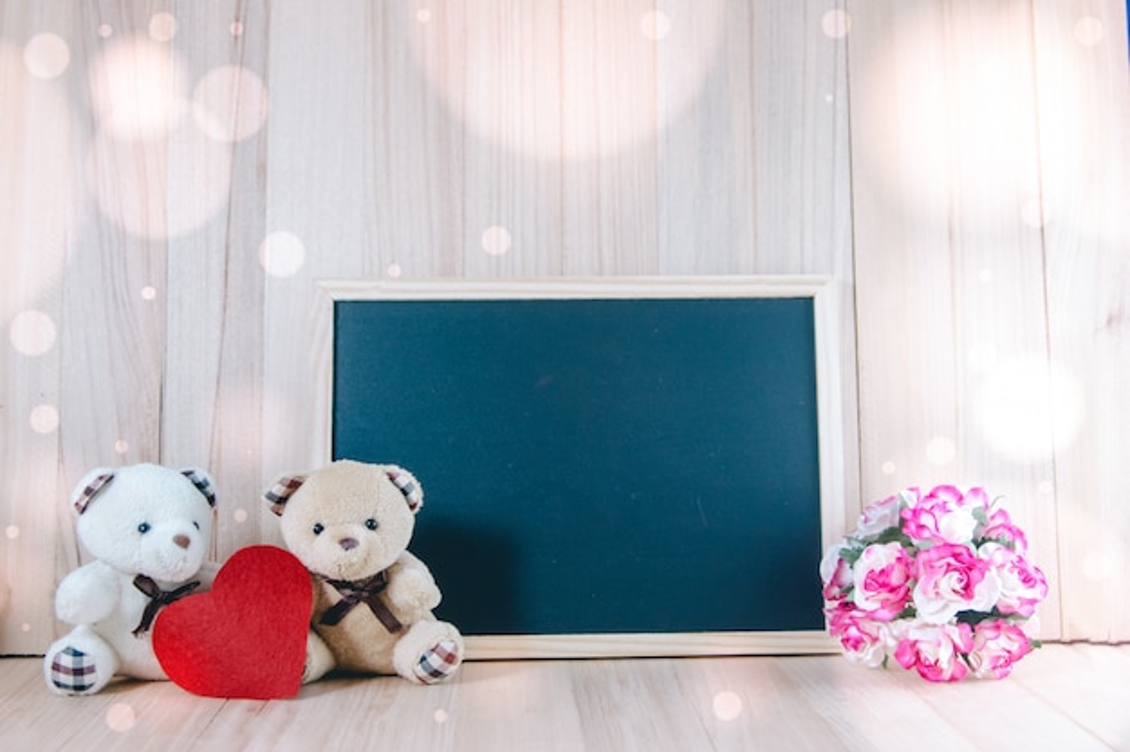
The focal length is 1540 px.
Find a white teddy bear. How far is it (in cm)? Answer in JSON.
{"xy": [129, 570], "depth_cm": 78.9}
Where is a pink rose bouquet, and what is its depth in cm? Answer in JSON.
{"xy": [934, 586], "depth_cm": 79.6}
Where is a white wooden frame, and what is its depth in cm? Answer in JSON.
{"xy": [639, 291], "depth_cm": 86.7}
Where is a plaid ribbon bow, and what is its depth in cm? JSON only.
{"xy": [361, 597], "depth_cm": 80.5}
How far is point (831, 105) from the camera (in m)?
0.894
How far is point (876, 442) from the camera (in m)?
0.888
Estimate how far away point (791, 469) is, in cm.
87.0
